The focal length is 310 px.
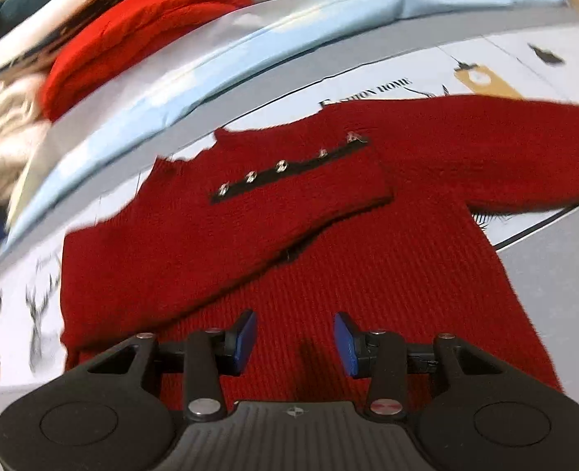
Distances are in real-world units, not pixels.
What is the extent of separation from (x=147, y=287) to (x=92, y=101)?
0.561 metres

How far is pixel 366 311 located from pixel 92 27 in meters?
0.811

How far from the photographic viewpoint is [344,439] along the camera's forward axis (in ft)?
0.156

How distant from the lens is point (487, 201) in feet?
0.746

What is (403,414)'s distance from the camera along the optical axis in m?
0.053

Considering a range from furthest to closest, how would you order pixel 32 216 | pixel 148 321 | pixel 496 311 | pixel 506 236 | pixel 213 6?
pixel 32 216, pixel 213 6, pixel 148 321, pixel 506 236, pixel 496 311

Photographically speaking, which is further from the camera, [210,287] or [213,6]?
[213,6]

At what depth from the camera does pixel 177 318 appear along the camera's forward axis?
276mm

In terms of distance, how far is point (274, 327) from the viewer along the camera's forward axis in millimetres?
242

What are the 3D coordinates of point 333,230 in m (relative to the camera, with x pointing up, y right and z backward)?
(0.004, 0.038, -0.270)

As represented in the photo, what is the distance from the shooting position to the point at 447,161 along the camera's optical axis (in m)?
0.262

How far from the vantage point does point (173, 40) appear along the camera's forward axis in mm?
550

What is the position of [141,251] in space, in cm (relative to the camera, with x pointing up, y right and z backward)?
(-1.7, -17.4, -33.4)

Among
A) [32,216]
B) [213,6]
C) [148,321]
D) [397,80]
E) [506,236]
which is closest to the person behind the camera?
[506,236]

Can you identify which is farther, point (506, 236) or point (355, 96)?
point (355, 96)

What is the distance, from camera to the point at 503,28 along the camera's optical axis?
1.179 ft

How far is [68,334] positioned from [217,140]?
32.3 centimetres

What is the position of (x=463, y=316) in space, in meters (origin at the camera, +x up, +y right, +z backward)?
(-0.056, 0.123, -0.188)

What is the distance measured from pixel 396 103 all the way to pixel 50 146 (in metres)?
0.769

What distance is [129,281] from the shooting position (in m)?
0.310

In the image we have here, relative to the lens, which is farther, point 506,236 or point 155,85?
point 155,85

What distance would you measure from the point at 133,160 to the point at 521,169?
0.584m

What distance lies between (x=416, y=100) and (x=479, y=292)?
0.244 meters
